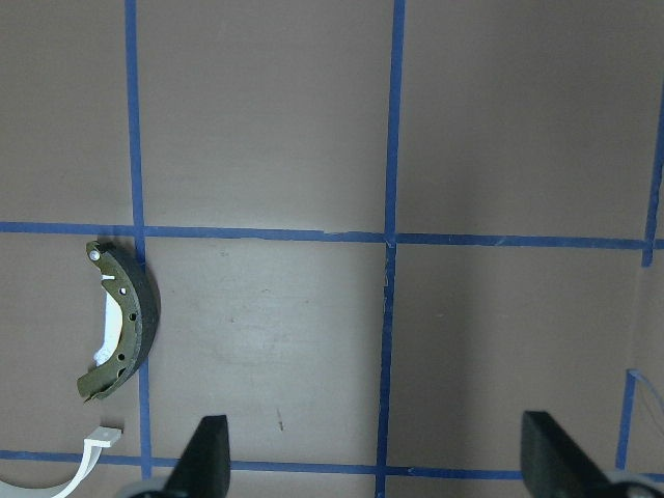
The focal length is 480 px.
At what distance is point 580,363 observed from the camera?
46.6 centimetres

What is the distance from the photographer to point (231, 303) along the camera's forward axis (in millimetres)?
463

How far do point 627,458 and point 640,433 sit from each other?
0.095 ft

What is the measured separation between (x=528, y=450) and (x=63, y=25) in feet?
1.613

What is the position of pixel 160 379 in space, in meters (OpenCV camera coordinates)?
(-0.175, 0.130, 0.476)

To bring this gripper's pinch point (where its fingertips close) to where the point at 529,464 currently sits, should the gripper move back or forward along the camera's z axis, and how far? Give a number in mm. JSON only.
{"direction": "back", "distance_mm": 21}

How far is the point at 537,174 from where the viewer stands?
440 mm

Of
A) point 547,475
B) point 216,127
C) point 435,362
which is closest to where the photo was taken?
point 547,475

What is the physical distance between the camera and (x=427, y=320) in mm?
462

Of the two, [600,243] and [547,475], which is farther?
[600,243]

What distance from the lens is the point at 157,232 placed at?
0.455 metres

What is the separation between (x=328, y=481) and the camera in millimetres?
489

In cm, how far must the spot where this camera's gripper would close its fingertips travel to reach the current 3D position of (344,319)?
30.3

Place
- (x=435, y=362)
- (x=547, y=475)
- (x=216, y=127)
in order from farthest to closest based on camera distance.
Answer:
(x=435, y=362) > (x=216, y=127) > (x=547, y=475)

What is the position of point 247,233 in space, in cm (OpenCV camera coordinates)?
(-8.4, -1.3, 45.3)

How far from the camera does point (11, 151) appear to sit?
0.446 metres

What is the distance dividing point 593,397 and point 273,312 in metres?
0.325

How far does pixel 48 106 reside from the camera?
440 millimetres

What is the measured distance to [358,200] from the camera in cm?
44.7

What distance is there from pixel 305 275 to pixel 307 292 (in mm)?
16

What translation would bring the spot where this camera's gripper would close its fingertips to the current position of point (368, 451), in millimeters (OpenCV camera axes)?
(21, 147, 323)

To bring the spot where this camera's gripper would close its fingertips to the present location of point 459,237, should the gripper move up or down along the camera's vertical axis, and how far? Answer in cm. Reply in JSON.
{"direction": "up", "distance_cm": 6.9}

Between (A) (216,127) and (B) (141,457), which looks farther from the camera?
(B) (141,457)

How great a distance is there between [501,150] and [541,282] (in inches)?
5.12

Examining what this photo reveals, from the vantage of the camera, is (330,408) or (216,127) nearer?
(216,127)

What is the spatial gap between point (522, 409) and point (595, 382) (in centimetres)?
7.5

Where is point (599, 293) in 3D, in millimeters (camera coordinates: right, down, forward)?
(249, 43, 455)
